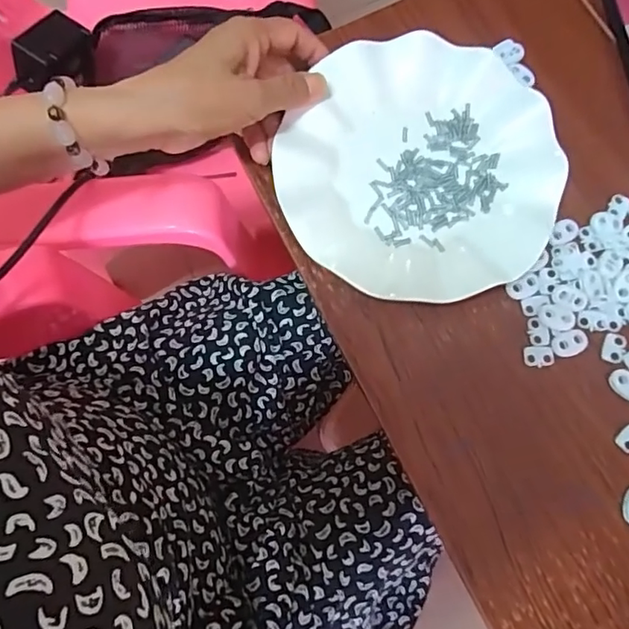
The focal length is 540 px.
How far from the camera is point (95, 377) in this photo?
45.3 centimetres

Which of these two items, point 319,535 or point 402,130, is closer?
point 402,130

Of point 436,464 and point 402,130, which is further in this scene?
point 402,130

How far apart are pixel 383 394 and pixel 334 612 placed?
188 mm

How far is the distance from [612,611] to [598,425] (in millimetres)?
105

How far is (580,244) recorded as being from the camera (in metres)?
0.358

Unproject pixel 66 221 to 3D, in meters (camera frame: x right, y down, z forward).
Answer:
(-0.188, -0.071, 0.416)

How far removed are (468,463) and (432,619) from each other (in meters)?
0.642

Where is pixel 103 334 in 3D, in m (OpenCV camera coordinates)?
(-0.178, 0.017, 0.464)

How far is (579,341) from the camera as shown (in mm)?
345

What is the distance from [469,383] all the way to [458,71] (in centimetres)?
21.7

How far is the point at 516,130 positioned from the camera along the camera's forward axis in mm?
369

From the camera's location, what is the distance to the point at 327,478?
0.454 meters

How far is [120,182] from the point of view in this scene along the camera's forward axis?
0.413m

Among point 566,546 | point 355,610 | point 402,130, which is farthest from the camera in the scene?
point 355,610

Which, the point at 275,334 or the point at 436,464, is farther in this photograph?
the point at 275,334

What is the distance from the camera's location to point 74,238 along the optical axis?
41.3 cm

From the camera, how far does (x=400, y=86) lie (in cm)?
37.9

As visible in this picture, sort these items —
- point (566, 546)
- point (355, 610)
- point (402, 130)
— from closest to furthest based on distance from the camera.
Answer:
point (566, 546) → point (402, 130) → point (355, 610)

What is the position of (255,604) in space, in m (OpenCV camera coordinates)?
(-0.041, 0.203, 0.390)

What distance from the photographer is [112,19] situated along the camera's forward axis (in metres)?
0.645

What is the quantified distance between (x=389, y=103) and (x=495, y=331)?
0.176 metres

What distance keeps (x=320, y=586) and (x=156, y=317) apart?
0.257 metres
